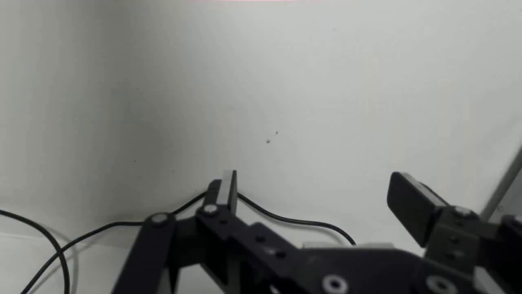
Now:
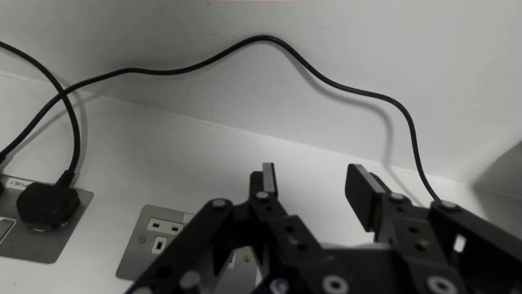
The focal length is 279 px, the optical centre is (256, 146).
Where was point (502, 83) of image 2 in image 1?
hidden
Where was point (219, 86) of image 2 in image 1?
hidden
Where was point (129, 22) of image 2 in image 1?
[117, 190]
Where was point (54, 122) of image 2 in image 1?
[50, 276]
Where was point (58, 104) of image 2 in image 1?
[56, 258]
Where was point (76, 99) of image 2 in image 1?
[72, 251]
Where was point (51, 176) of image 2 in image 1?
out of view
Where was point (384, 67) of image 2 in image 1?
[317, 200]
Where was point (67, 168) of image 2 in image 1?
out of view
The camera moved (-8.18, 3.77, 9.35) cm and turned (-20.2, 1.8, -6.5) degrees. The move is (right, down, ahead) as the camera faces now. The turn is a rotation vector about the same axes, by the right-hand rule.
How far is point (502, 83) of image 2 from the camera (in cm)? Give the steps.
Match in image 1: hidden, so can't triangulate
Estimated depth ≈ 36.1 cm
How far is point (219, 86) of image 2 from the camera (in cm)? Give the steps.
Match in image 1: hidden, so can't triangulate
Estimated depth ≈ 40.3 cm
